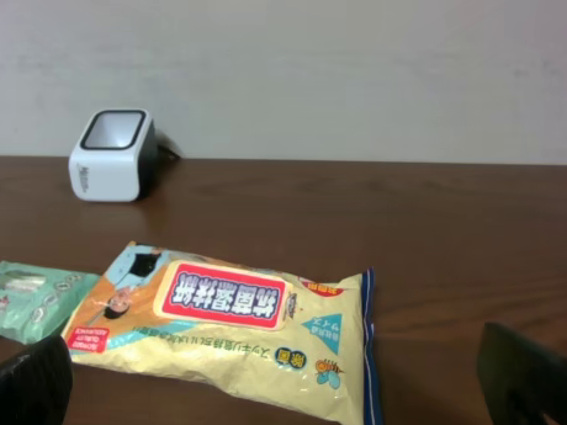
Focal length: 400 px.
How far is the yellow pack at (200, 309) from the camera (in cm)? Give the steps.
Physical size ≈ 19.9 cm
Endpoints: (97, 283), (372, 354)
Size in the image = √((372 - 97)² + (354 - 283)²) = 284 px
Distance = focal length · physical size / size in the image = 400 · 19.9 / 284 = 28.0 cm
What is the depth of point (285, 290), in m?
0.281
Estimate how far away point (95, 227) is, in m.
0.452
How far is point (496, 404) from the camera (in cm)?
8.9
